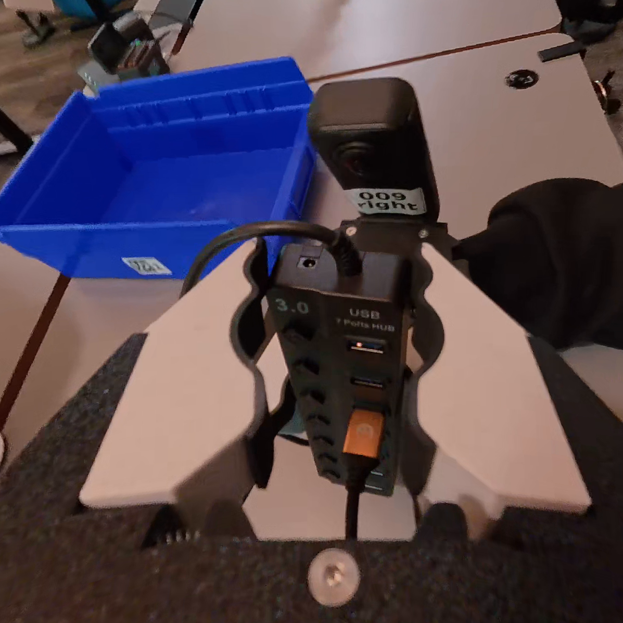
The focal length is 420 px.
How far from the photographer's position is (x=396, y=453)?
188 millimetres

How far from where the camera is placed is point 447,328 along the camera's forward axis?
0.094 meters

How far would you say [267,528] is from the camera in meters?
0.306

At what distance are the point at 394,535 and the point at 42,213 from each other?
1.540ft

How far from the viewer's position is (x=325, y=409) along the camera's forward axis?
0.175 m

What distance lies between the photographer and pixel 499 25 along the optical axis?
502mm

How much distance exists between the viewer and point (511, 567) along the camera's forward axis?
5.1cm

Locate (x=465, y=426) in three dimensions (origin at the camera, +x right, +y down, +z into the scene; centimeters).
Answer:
(2.7, 2.0, 7.3)

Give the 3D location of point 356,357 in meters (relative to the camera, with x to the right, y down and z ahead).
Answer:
(0.017, 0.015, 0.145)

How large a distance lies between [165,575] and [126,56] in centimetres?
77.3

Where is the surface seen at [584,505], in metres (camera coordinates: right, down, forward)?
(0.041, 0.028, 0.061)

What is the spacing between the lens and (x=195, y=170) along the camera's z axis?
1.739 feet

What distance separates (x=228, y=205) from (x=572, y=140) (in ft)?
1.190

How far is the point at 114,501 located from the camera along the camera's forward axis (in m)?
0.065

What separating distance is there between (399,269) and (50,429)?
3.76 inches

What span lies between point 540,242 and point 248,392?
0.780ft

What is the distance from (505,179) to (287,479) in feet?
1.075

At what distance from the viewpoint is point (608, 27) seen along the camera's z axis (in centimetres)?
142.8
